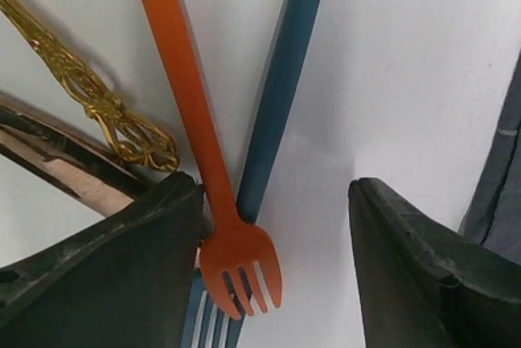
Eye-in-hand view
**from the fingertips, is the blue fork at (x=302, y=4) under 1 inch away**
No

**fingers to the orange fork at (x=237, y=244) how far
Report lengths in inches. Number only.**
0.9

